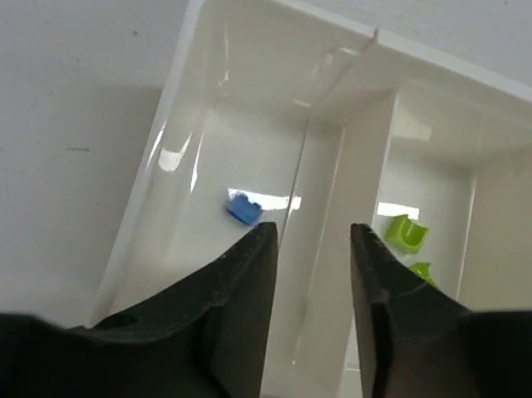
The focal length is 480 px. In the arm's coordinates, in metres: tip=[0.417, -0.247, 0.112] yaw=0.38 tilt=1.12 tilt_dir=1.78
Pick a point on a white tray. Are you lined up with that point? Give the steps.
White tray: pixel (306, 120)
Where the gripper would land if lowered straight down: (261, 250)
Offset right in the picture ≈ 0.022 m
Offset up in the picture ≈ 0.070 m
Picture right, in the arm's axes = (cos(yaw), sin(yaw)) = (cos(0.38), sin(0.38)) = (0.929, 0.371)
Picture up, in the arm's axes = (-sin(yaw), cos(yaw)) = (-0.371, 0.929)
Move = offset right · picture right + offset up · picture up = 0.022 · (0.929, 0.371) + 0.070 · (-0.371, 0.929) = (-0.006, 0.073) m
Target = tip + move = (0.417, -0.247) + (-0.006, 0.073) = (0.411, -0.174) m
Distance to move = √((-0.006)² + 0.073²) = 0.073 m
Lined up (within 0.02 m)? 0.073 ≥ 0.02, so no
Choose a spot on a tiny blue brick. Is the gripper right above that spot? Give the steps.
Tiny blue brick: pixel (247, 211)
Where the gripper would land if lowered straight down: (261, 250)
Offset right in the picture ≈ -0.009 m
Offset up in the picture ≈ 0.020 m
Picture right, in the arm's axes = (cos(yaw), sin(yaw)) = (cos(0.38), sin(0.38)) = (0.929, 0.371)
Picture up, in the arm's axes = (-sin(yaw), cos(yaw)) = (-0.371, 0.929)
Move = offset right · picture right + offset up · picture up = -0.009 · (0.929, 0.371) + 0.020 · (-0.371, 0.929) = (-0.016, 0.015) m
Target = tip + move = (0.417, -0.247) + (-0.016, 0.015) = (0.401, -0.232) m
Distance to move = √((-0.016)² + 0.015²) = 0.022 m
Lined up (within 0.02 m)? 0.022 ≥ 0.02, so no
